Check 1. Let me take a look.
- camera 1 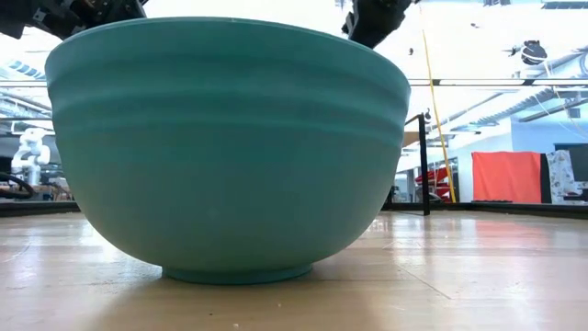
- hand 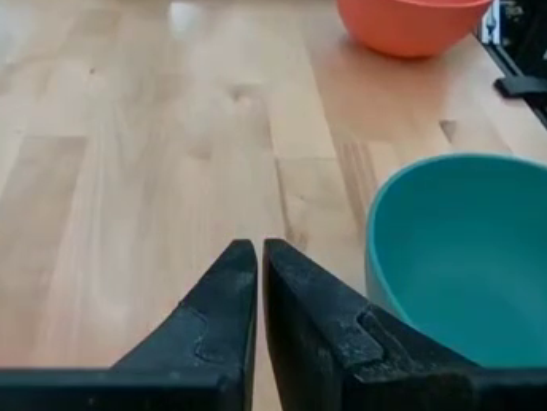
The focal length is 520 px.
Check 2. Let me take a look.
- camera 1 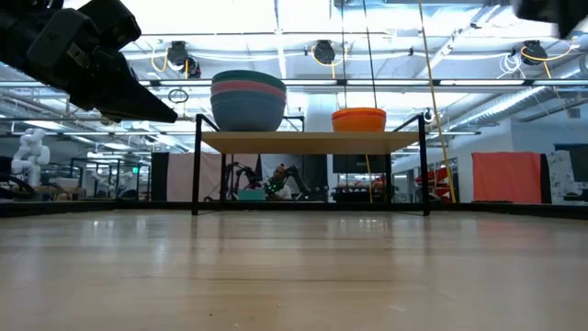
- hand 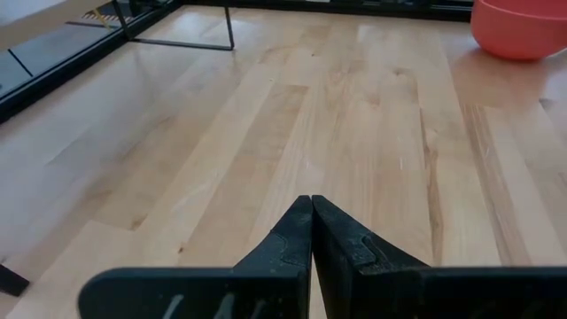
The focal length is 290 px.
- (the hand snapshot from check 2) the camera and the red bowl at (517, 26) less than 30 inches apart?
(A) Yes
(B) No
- A
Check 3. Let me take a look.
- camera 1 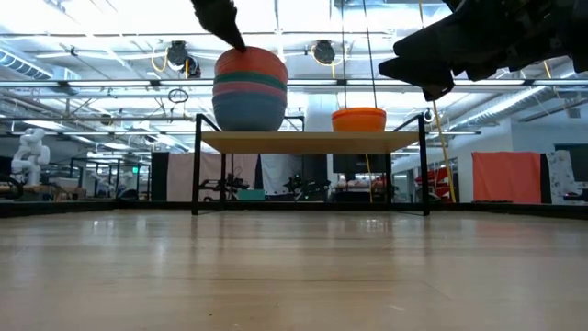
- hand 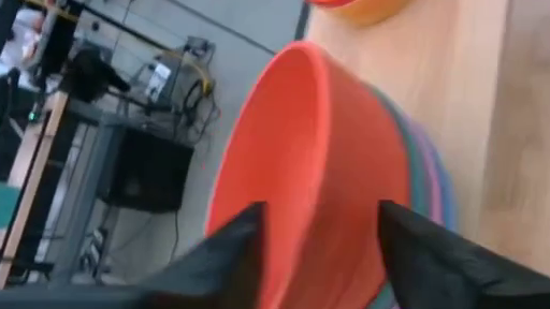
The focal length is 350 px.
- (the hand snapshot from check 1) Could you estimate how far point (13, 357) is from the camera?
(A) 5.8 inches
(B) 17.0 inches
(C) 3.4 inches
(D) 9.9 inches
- D
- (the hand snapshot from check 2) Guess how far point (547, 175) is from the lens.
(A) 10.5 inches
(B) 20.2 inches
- A
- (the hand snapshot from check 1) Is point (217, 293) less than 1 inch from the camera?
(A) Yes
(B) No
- B
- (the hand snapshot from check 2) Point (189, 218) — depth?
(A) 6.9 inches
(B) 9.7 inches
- B
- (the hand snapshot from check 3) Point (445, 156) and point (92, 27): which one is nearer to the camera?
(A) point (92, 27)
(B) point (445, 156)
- B
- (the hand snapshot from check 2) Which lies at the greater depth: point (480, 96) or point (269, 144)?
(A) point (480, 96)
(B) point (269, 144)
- A
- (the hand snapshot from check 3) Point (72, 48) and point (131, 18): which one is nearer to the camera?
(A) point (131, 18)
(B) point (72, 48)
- B
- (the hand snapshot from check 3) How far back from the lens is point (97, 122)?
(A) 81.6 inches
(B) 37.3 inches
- A
